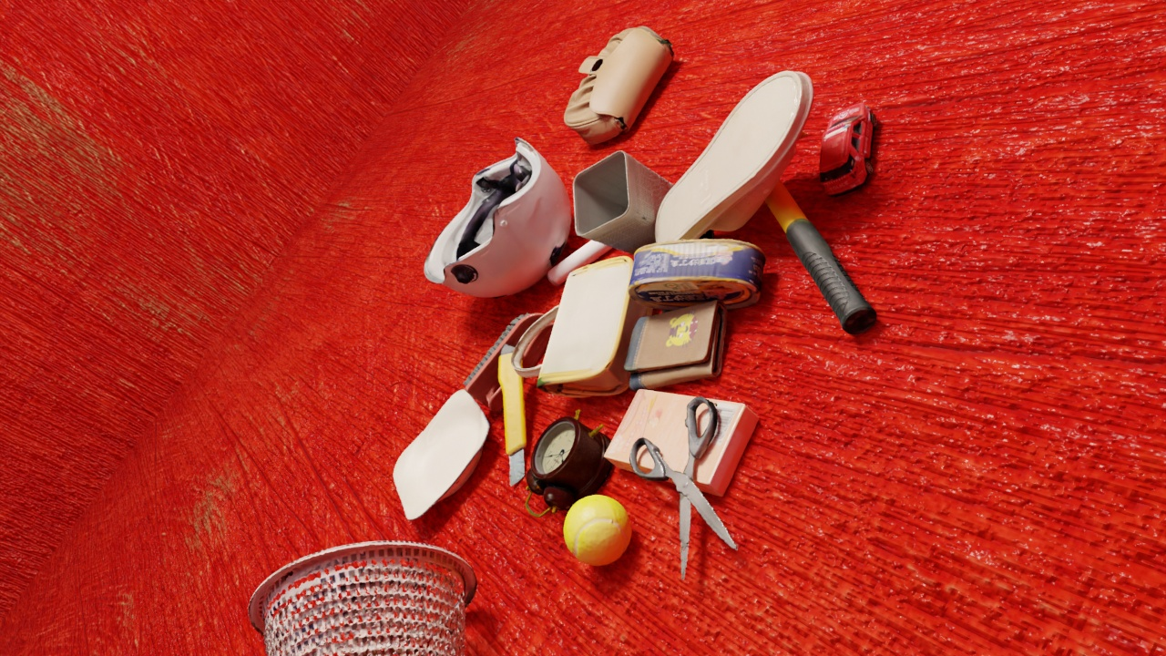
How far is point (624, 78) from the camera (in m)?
1.325
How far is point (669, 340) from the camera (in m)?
0.883
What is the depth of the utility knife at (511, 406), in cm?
103.7
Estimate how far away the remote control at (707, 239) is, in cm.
96.9
